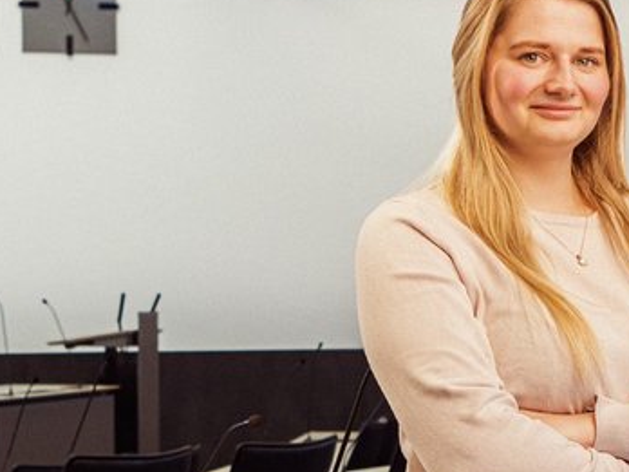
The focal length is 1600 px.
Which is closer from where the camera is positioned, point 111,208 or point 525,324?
point 525,324

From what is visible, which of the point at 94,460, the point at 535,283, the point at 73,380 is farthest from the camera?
the point at 73,380

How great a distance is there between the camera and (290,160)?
38.3 feet

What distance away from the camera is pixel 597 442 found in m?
1.71

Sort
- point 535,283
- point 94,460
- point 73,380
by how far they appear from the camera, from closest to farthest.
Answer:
point 535,283
point 94,460
point 73,380

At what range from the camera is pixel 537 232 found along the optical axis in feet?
5.96

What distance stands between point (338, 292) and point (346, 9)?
6.75 feet

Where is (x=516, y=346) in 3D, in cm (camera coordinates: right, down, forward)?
(22, 12, 175)

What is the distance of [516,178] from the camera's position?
73.1 inches

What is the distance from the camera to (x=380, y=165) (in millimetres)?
11753

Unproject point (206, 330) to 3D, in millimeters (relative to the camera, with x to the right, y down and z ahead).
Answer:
(-767, 674, 11558)

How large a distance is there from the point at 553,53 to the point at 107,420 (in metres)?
8.29

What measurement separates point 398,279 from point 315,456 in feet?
13.9

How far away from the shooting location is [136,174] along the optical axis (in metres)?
11.6

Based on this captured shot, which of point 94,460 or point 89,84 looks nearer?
point 94,460

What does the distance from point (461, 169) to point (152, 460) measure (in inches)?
143

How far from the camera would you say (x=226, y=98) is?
38.1 ft

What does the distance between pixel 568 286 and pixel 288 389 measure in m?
9.75

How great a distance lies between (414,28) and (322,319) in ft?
7.35

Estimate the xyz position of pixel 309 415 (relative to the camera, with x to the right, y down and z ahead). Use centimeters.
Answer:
(-3, 128, 1143)

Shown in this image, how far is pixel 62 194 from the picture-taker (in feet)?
37.7

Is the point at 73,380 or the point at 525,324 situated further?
the point at 73,380

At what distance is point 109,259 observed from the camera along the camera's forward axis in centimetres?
1152
